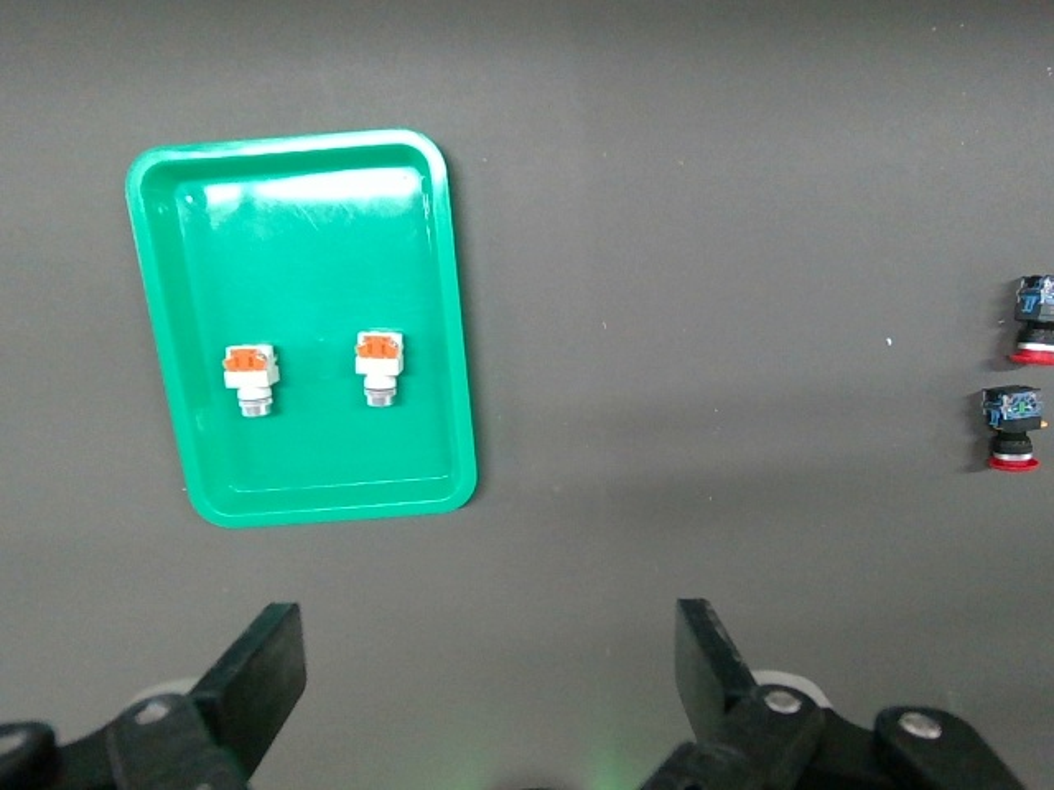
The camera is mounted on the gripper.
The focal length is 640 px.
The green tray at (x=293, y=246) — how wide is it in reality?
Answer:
263 millimetres
